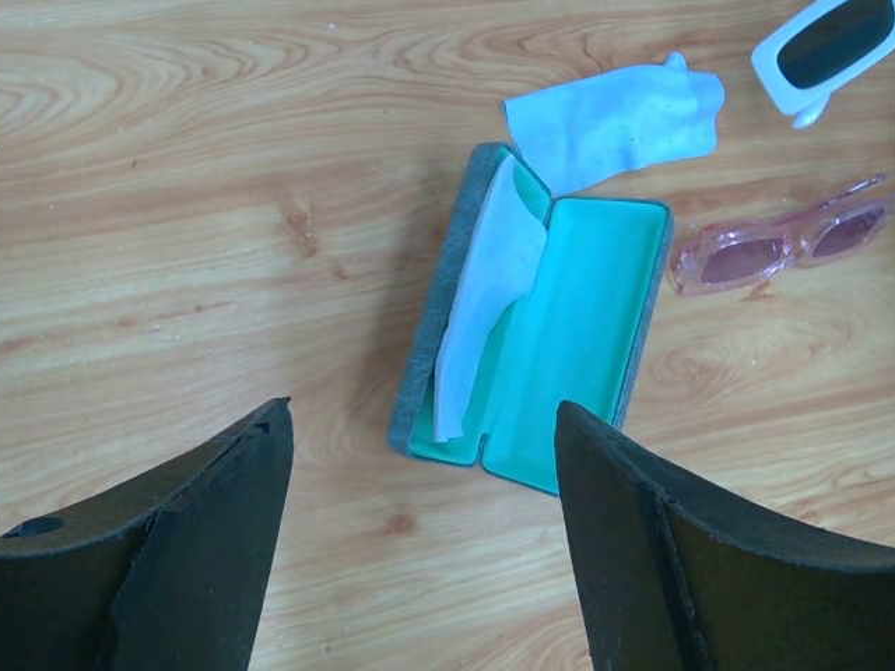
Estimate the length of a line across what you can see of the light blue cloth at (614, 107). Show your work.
Real size ~ 5.9 cm
Opposite edges: (605, 73), (633, 170)
Size in the image = sqrt((633 - 605)**2 + (170 - 73)**2) = 101 px
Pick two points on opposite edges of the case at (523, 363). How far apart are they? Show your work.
Real size ~ 15.9 cm
Opposite edges: (490, 472), (574, 198)
Size in the image = sqrt((574 - 490)**2 + (472 - 198)**2) = 287 px
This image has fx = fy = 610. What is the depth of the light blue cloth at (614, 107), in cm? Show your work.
Distance = focal length * real size / size in the image = 610 * 5.9 / 101 = 35.6 cm
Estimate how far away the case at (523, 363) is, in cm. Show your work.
Distance = focal length * real size / size in the image = 610 * 15.9 / 287 = 33.8 cm
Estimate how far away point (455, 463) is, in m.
0.313
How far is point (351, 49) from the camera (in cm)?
34.0
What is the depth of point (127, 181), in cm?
31.6
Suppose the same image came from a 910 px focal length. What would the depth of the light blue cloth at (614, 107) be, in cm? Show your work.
Distance = focal length * real size / size in the image = 910 * 5.9 / 101 = 53.2 cm
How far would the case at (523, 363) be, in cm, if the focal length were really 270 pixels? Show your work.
Distance = focal length * real size / size in the image = 270 * 15.9 / 287 = 15.0 cm
